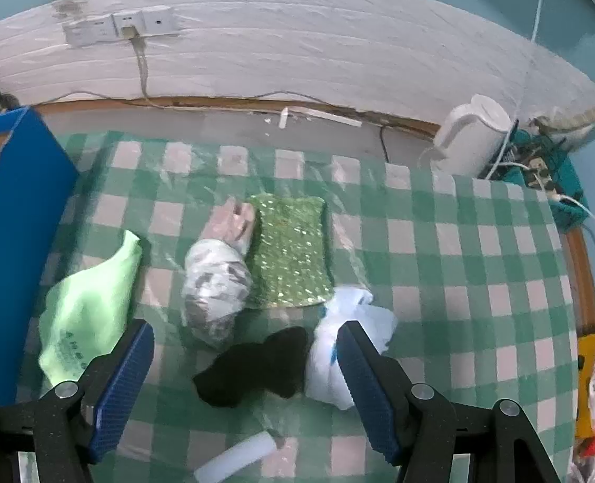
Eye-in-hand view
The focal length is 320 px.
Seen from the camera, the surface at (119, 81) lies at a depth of 31 inches.
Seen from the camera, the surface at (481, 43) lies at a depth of 24 inches.
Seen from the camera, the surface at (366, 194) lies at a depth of 13 inches.
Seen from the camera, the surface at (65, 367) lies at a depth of 8 inches.
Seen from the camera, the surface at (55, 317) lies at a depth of 9 inches.
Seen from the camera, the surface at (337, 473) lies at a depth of 9 inches.
